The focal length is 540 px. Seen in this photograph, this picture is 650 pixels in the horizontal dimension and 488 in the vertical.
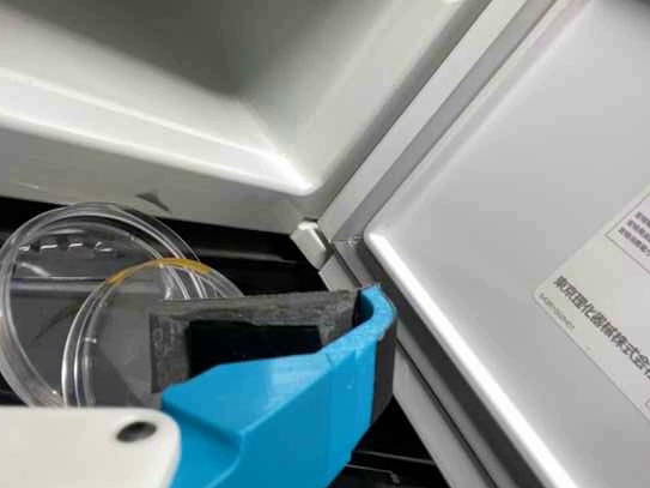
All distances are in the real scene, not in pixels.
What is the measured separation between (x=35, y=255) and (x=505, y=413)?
0.214 metres

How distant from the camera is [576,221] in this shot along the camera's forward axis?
230mm

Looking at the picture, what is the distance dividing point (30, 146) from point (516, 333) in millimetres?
216

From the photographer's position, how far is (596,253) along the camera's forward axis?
0.222 meters

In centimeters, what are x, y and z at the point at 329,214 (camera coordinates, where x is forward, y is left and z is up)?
(32.8, -0.3, 1.8)

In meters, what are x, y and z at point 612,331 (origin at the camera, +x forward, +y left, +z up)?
(0.214, -0.112, -0.034)

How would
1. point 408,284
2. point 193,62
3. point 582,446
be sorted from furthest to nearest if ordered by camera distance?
point 193,62 > point 408,284 > point 582,446

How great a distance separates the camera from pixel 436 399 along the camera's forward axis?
0.853ft

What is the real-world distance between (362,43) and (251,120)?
91 millimetres

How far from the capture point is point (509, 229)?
25.1 cm

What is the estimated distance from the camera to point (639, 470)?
198 mm

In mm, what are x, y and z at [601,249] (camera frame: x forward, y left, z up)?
(222, -112, -2)

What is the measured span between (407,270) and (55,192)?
0.569 ft

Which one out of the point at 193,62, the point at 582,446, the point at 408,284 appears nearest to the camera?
the point at 582,446

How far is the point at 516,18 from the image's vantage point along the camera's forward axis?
0.261 meters

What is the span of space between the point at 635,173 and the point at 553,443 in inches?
4.44

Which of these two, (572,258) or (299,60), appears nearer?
(572,258)

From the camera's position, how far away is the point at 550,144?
0.244 m

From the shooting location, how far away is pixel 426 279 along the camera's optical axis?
27.8cm

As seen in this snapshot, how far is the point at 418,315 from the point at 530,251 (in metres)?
0.064

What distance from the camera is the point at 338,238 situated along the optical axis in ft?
1.051

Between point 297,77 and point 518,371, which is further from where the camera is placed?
point 297,77
